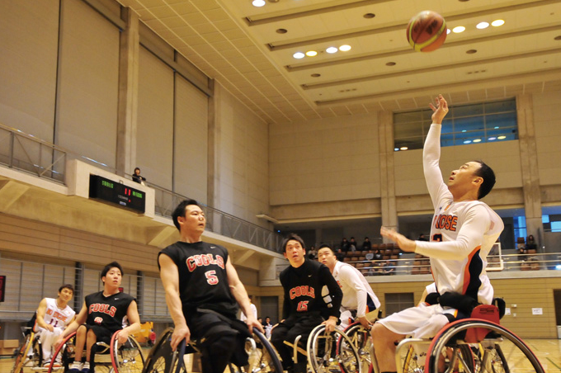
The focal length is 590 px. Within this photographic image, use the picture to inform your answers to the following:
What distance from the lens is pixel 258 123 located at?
2418cm

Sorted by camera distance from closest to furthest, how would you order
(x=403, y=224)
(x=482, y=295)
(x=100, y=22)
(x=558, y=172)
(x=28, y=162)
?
(x=482, y=295), (x=28, y=162), (x=100, y=22), (x=558, y=172), (x=403, y=224)

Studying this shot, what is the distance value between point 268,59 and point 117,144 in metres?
5.80

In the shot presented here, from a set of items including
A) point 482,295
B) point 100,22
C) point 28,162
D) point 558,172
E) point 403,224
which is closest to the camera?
point 482,295

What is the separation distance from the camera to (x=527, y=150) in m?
21.8

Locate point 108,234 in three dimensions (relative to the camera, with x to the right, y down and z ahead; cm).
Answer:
(-434, 122, 1484)

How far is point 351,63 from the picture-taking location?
1912cm

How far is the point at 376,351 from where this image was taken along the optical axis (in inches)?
116

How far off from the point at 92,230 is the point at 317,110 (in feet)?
38.5

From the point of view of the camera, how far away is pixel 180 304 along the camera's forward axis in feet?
11.4

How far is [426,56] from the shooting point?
18.4 m

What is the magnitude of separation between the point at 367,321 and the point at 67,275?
10271mm

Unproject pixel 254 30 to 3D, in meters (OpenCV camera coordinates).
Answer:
(-0.74, -4.44, 16.87)

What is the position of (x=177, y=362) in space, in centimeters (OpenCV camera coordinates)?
(-57, 98, 326)

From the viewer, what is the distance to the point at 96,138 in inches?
578

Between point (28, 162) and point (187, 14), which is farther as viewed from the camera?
point (187, 14)

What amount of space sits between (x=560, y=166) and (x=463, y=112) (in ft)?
13.1

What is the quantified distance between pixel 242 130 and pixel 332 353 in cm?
1772

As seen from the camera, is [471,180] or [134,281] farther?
[134,281]

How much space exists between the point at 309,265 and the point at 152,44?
1334 centimetres

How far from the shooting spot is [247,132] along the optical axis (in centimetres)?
2301

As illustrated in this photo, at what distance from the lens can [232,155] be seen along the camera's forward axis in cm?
2159

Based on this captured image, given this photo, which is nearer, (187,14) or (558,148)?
(187,14)
